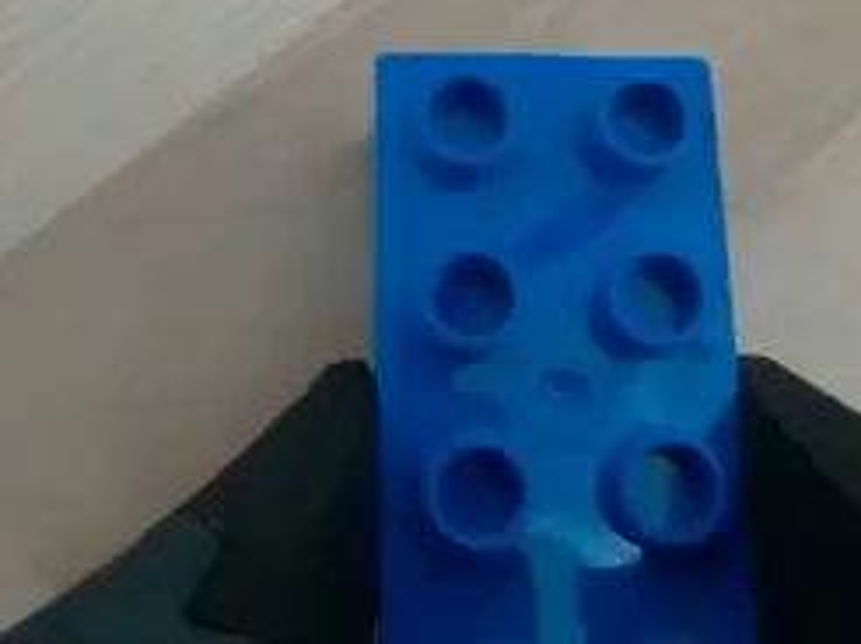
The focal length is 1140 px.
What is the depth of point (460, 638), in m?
0.089
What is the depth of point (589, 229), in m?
0.100
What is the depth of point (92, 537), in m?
0.109
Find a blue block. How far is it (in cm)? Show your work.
Position in the image: (551, 421)
Endpoints: (381, 429), (741, 423)
Span in pixels = √((741 - 381)² + (429 - 423)²) = 360 px
Physical span ≈ 3.0 cm
Distance from the camera = focal length × physical span / span in pixels = 1140 × 3.0 / 360 = 9.5 cm
